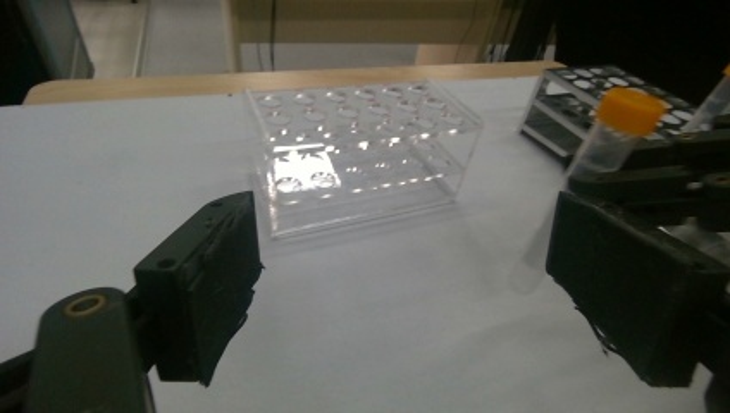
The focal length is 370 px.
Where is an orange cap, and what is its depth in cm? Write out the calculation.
Position in the image: (632, 110)
Edges: (603, 98), (657, 125)
Span in the image = √((657 - 603)² + (125 - 98)²) = 60 px
Actual span ≈ 2.1 cm
Depth = focal length × actual span / span in the image = 370 × 2.1 / 60 = 12.9 cm
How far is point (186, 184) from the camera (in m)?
0.284
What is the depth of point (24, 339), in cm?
18.3
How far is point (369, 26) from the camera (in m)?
1.566
